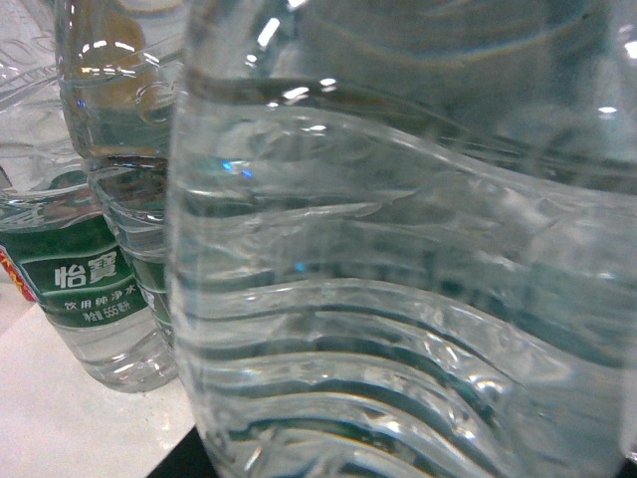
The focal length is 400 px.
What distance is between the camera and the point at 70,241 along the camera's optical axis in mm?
155

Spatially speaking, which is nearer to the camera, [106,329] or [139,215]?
[139,215]

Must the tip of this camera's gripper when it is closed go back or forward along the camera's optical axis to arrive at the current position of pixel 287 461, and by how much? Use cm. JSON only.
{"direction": "back", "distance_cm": 2.8}

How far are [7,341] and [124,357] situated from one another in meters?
0.12

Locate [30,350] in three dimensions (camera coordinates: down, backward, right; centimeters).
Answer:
(6.5, -25.3, -19.1)

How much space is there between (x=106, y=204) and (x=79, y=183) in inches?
0.74

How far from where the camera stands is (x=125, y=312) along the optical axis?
185 millimetres

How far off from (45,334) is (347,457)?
10.56 inches

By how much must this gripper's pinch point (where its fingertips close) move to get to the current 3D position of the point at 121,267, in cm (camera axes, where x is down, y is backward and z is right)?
(-1.5, -7.1, -9.9)

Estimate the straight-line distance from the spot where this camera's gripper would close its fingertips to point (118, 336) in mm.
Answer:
144

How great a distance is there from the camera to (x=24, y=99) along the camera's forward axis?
130mm

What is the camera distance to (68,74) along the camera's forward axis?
5.00 inches

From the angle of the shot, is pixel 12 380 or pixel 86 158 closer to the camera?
pixel 86 158

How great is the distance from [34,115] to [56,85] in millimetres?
13

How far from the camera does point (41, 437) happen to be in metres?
0.21

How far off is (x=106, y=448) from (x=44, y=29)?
189 mm

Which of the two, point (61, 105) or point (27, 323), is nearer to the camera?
point (61, 105)

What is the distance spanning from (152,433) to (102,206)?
0.13 m

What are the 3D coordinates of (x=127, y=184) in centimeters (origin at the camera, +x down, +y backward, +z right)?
(-2.2, -13.2, -6.7)

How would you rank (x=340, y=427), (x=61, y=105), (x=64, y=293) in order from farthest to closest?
(x=64, y=293) > (x=61, y=105) > (x=340, y=427)

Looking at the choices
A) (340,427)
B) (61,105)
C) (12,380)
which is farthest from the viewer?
(12,380)

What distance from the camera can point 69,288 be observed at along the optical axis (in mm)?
167

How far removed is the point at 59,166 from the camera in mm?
141

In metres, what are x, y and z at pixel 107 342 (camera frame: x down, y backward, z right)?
(0.045, -0.193, -0.107)

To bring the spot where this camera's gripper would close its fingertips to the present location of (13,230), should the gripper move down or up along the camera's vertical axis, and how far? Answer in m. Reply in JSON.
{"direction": "up", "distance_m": 0.030}

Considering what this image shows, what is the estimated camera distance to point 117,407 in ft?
0.71

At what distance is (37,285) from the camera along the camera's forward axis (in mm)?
166
